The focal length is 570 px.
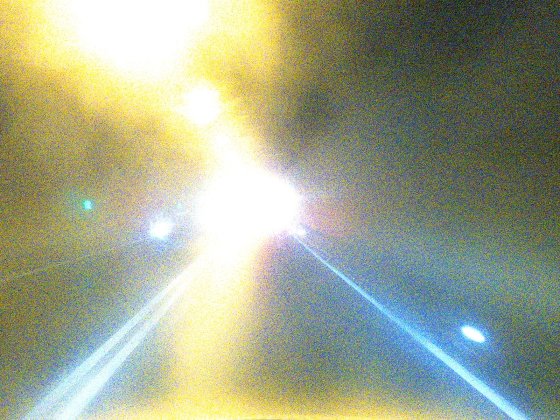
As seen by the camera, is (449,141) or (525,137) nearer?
(525,137)

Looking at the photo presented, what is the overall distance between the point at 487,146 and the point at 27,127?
1260 cm

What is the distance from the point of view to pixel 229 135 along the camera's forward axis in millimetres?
30200

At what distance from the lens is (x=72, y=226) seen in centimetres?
2002

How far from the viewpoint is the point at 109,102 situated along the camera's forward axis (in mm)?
18570

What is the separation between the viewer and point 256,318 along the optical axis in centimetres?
788

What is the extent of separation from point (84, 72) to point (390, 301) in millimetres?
10587

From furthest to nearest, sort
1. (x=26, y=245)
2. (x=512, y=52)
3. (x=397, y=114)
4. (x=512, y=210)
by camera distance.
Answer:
1. (x=26, y=245)
2. (x=397, y=114)
3. (x=512, y=210)
4. (x=512, y=52)

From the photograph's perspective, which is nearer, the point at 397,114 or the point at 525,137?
the point at 525,137

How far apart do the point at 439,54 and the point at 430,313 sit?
5.11 m

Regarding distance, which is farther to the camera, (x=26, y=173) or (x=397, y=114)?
(x=26, y=173)

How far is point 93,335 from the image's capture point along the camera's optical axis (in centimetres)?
646

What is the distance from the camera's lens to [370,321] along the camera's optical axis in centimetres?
788

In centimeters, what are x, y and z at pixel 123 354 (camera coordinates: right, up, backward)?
(-164, -144, -590)

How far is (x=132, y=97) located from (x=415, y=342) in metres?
14.7

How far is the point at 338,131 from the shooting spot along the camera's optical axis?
23.1 m

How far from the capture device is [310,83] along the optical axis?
56.5 feet

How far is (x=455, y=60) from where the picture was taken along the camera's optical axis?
9967 millimetres

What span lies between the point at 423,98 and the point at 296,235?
18.1 m

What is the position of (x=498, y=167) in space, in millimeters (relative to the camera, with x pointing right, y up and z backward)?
(3442, 634, -8976)

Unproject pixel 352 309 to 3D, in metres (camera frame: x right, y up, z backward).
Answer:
(1.09, -1.42, -8.51)

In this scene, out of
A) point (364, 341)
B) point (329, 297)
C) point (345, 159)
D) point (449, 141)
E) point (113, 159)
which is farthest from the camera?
point (113, 159)

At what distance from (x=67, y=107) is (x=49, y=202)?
117 inches
